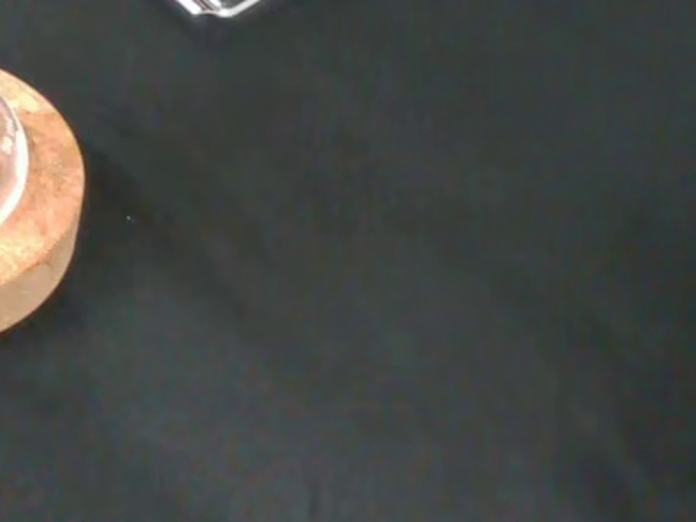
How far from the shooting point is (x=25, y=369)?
0.29 m

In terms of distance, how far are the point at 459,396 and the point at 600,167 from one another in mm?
120

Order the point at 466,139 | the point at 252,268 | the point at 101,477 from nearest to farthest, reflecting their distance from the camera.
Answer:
the point at 101,477
the point at 252,268
the point at 466,139

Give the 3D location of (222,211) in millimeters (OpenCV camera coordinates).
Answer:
(-39, -16, 340)

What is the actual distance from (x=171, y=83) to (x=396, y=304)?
0.11m

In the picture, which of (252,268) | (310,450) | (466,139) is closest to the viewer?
(310,450)

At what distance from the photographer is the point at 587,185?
0.39 metres

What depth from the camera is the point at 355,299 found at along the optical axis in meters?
0.34

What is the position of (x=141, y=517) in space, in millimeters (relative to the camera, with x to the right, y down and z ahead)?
(-53, 66, 285)

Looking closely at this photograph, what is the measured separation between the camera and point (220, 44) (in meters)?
0.38

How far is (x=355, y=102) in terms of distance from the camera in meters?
0.38

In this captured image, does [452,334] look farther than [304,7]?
No

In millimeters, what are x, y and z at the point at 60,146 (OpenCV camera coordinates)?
(-79, -32, 299)

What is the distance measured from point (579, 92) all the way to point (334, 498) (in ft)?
0.66

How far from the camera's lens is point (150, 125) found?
34.8 cm

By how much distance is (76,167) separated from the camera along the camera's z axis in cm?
29.8

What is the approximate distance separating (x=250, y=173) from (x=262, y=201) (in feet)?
0.04

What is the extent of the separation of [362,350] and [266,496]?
0.06m

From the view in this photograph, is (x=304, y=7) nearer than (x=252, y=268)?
No

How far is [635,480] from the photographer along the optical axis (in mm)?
335

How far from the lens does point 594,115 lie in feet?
1.36

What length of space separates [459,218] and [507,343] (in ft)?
0.16

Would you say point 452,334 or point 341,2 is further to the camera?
point 341,2
